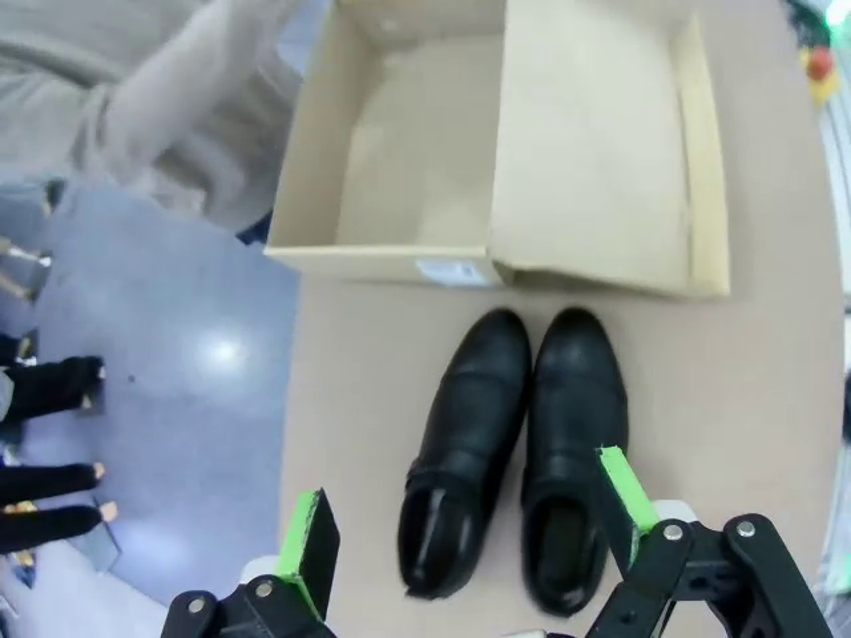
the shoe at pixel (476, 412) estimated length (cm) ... 27
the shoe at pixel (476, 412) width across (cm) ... 8
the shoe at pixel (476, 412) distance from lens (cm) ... 41
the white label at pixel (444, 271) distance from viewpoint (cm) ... 42
